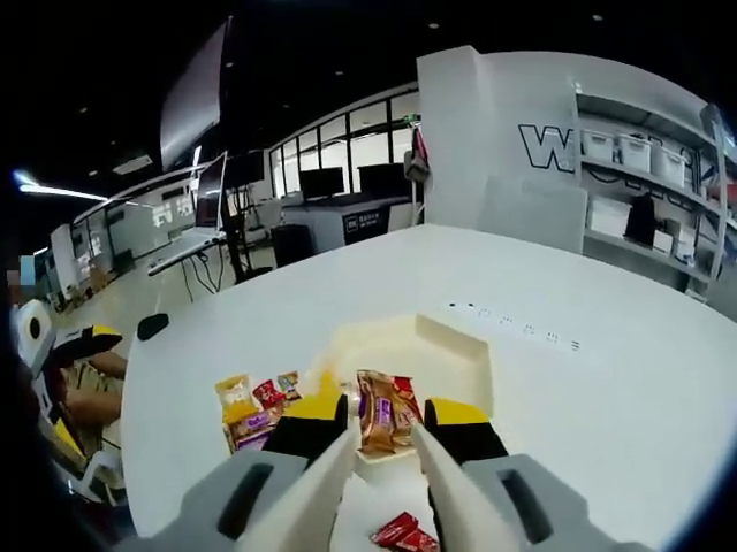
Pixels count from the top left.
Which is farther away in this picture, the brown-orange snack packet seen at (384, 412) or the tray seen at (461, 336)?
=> tray
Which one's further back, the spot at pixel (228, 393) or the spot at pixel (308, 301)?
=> spot at pixel (308, 301)
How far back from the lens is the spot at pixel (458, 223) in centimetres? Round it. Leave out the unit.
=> 250
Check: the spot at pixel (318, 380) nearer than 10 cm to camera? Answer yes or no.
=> no
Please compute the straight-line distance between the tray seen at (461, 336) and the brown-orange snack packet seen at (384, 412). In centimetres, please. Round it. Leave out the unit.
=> 15
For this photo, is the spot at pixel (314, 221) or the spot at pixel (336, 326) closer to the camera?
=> spot at pixel (336, 326)
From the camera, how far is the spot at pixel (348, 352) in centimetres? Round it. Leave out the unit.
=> 31
